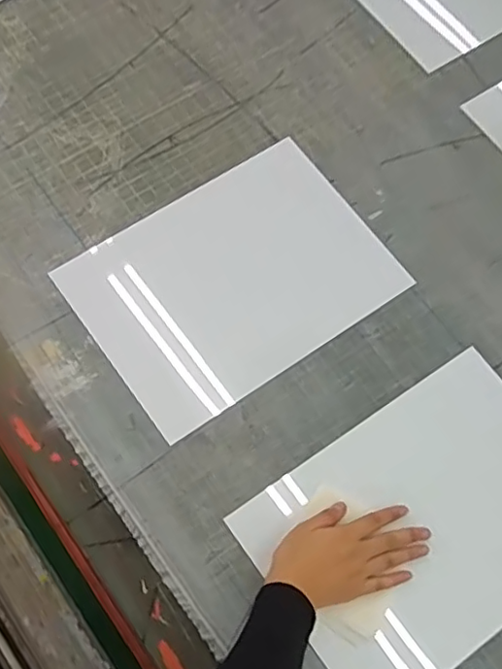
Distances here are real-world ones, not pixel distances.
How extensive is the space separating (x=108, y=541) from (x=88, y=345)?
8.67 inches

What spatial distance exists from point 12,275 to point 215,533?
1.233ft

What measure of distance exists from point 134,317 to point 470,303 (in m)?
0.394

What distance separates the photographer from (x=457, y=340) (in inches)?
28.27

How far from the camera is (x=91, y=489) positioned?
1.972 feet

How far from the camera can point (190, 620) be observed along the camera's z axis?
0.557 m

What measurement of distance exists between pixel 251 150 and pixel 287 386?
0.314 m

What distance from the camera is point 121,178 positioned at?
2.512 ft

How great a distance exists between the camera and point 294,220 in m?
0.765

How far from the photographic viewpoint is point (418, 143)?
0.823 metres

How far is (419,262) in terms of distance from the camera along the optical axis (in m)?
0.754

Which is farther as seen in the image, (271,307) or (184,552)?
(271,307)

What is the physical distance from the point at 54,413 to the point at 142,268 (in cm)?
20.7

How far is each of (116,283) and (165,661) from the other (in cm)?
42.3

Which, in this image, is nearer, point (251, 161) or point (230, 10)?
point (251, 161)

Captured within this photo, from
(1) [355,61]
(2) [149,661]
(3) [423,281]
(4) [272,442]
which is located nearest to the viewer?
(2) [149,661]

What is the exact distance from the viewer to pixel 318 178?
0.772 meters

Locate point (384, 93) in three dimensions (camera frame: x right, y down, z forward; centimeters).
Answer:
(16.7, -30.0, 85.1)

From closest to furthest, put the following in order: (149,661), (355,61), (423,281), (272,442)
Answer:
(149,661)
(272,442)
(423,281)
(355,61)

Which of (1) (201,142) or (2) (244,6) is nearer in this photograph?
(1) (201,142)

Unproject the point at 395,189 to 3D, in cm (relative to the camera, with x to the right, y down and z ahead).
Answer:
(17.4, -17.1, 79.8)

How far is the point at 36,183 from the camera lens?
744 millimetres

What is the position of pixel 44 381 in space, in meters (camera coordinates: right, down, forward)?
(-0.228, 0.052, 0.644)
